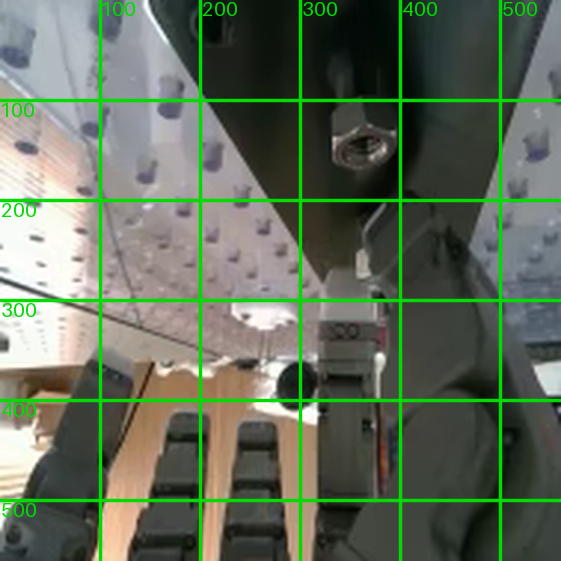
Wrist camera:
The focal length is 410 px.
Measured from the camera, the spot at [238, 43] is 7.9 centimeters away.
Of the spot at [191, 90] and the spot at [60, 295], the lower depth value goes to the spot at [191, 90].
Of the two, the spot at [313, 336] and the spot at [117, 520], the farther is the spot at [117, 520].
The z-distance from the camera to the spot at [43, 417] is 280.8 centimeters.
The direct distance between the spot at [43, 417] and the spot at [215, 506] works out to 128.9 centimeters.
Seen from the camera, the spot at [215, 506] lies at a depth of 282.4 centimeters.
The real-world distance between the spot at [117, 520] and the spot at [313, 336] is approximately 323.6 centimeters.
